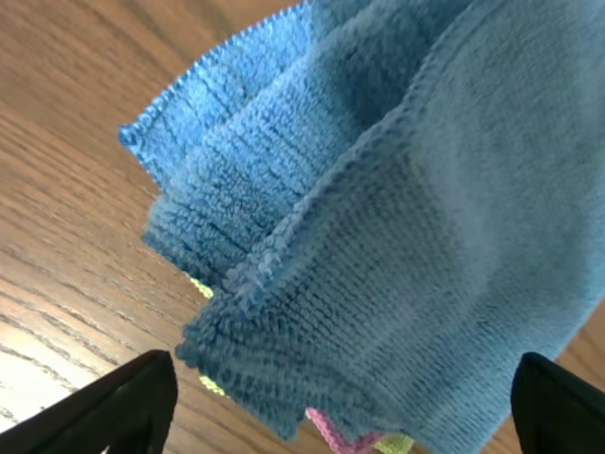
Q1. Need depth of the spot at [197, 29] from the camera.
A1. about 20.8 cm

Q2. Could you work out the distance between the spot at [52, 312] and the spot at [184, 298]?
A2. about 5.6 cm

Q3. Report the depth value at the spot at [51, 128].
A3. about 19.4 cm

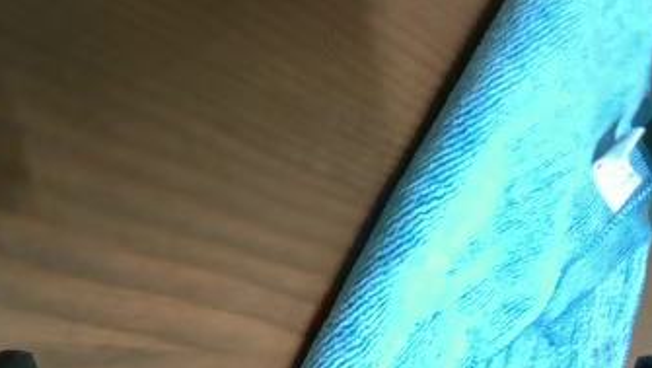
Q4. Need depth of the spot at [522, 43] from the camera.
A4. about 21.4 cm

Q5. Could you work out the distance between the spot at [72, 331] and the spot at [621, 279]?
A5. about 24.6 cm

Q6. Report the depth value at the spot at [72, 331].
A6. about 14.4 cm

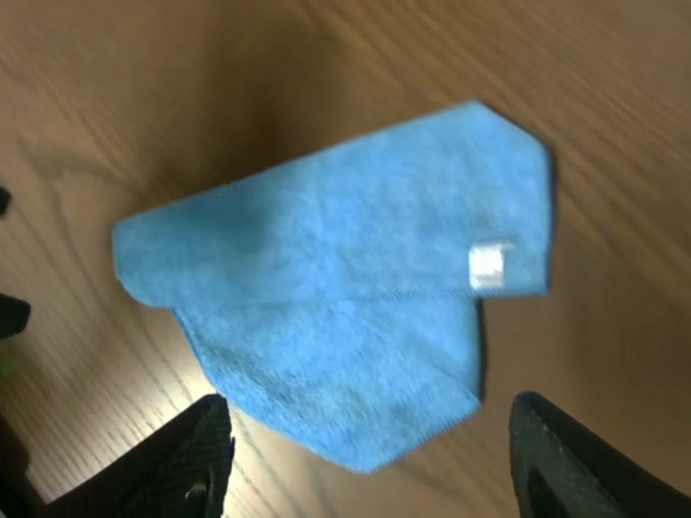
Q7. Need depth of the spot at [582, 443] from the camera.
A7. about 6.9 cm

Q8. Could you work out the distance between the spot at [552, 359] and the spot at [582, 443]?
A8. about 24.4 cm

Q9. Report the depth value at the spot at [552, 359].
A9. about 29.1 cm

